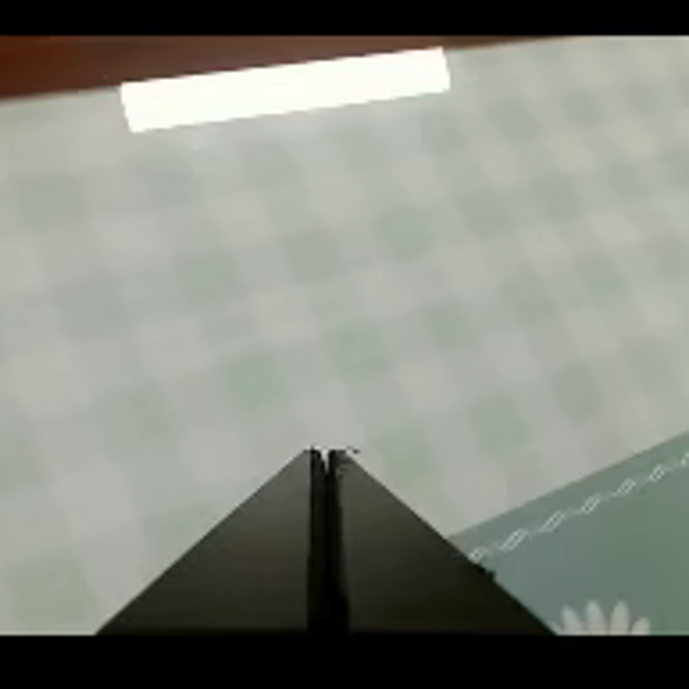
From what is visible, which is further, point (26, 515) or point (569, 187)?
point (569, 187)

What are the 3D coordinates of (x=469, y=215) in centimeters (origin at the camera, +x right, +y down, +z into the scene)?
(9.4, -9.6, 64.5)

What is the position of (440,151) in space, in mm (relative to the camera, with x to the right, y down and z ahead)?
(73, -147, 655)

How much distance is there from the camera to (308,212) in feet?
1.958

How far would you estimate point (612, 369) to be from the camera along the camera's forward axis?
25.20 inches

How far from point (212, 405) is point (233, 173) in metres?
0.169

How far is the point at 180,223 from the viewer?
0.558 metres

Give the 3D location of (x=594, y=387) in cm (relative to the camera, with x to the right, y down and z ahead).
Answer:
(18.3, 3.1, 62.8)

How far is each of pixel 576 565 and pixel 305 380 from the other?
8.61 inches

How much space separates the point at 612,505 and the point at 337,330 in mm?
228

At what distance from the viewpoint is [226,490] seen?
503 millimetres

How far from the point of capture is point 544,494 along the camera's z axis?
0.581 meters

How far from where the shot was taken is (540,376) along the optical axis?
0.614 meters

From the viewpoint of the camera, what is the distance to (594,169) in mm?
704

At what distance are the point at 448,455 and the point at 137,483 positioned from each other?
0.662 feet

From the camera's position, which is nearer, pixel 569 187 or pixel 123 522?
pixel 123 522

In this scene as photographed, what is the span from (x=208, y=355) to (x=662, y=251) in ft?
1.280

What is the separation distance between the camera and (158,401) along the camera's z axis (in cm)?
50.8

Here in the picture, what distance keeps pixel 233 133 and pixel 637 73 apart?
1.273ft

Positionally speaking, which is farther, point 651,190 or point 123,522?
point 651,190

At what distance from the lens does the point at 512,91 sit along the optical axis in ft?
2.306
